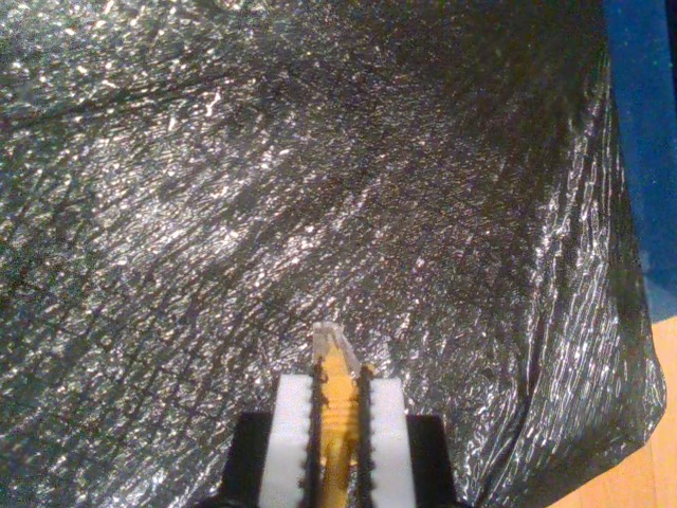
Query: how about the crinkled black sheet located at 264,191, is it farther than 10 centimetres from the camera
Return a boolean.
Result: true
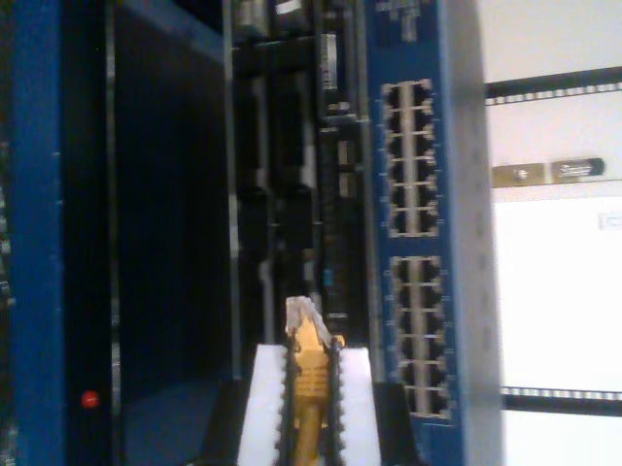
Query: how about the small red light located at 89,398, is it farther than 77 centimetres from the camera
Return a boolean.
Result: false
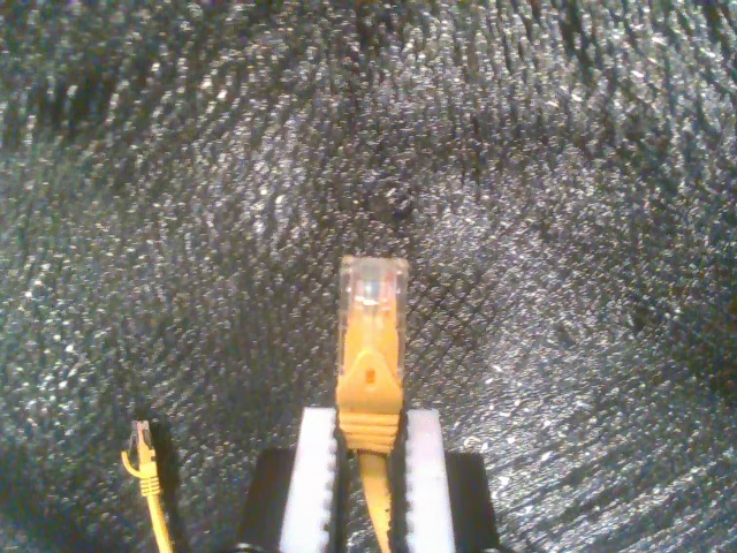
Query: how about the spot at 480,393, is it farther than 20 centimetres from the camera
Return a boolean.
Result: true
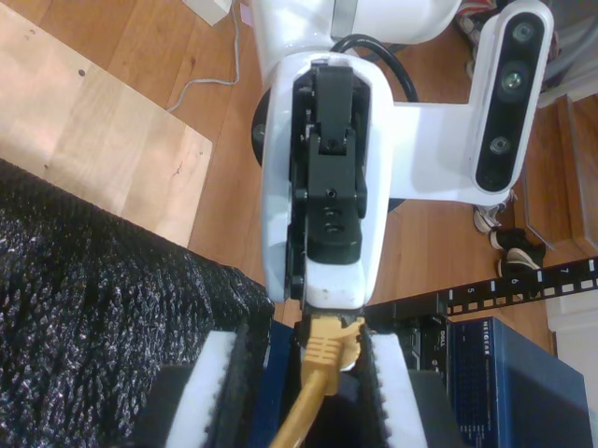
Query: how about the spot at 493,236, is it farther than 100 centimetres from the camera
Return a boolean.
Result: true
